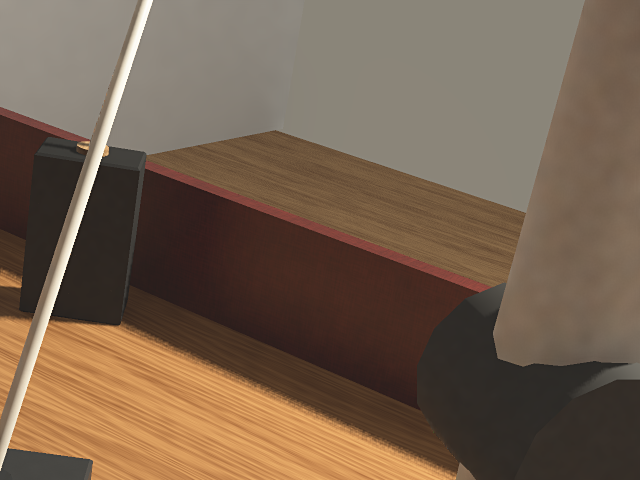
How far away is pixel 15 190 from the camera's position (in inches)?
45.01

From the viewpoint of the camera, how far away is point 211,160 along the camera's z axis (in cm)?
480.9

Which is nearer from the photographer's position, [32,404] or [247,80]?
[32,404]

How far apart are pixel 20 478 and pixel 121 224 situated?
30.2 centimetres

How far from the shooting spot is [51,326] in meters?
0.979

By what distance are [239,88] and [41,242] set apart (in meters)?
4.184

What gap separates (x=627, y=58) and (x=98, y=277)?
1.915 ft

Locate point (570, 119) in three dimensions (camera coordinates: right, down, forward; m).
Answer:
(0.111, -0.053, 0.530)

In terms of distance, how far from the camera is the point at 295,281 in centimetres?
99.1

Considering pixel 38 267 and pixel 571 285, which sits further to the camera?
pixel 38 267

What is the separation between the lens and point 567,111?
0.531 metres

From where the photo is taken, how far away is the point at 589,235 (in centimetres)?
52.7

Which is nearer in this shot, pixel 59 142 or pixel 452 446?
pixel 452 446

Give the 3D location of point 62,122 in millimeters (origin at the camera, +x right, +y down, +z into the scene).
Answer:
(-918, -419, 4258)

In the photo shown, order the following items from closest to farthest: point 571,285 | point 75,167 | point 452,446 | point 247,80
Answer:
point 571,285 < point 452,446 < point 75,167 < point 247,80

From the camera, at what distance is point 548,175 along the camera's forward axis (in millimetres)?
542

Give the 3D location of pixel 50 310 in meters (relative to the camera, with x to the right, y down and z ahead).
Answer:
(-0.161, 0.042, 0.714)

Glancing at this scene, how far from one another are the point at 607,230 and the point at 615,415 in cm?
8.3

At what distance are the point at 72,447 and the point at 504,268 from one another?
3.465 meters

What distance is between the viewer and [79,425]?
2.747 feet

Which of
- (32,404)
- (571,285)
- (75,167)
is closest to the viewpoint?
(571,285)

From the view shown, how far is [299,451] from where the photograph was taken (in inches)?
33.72

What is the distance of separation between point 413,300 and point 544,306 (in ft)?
1.287
